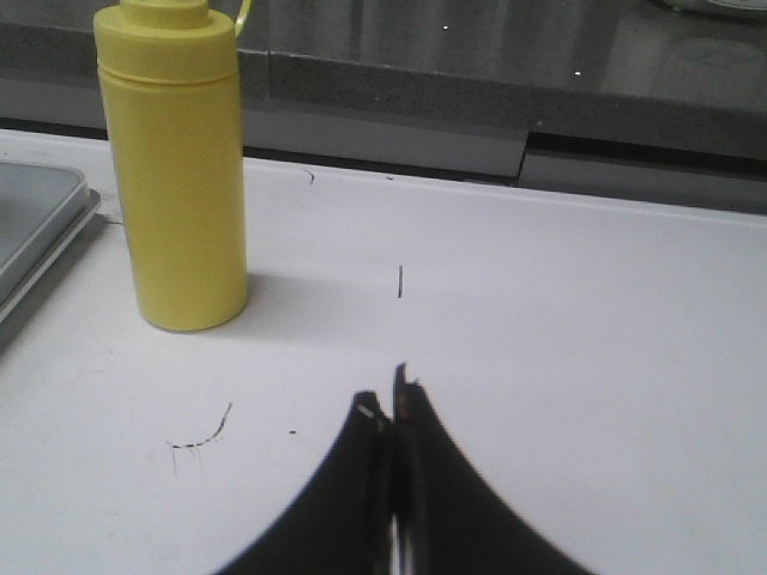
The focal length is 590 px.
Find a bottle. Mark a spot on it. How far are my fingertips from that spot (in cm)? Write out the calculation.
Where the fingertips would meet: pixel (394, 435), depth ≈ 11.7 cm
Bottle: pixel (169, 74), depth ≈ 25.7 cm
Forward = object depth - fingertip depth = 25.7 - 11.7 = 14.0 cm
Right of the fingertips ≈ -9.4 cm
Down from the fingertips ≈ -11.8 cm
Straight-line distance = √(forward² + right² + down²) = √(14.0² + (-9.4)² + (-11.8)²) = 20.6 cm
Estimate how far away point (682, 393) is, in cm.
33.8
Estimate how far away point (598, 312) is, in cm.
39.4
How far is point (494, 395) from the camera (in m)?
0.32
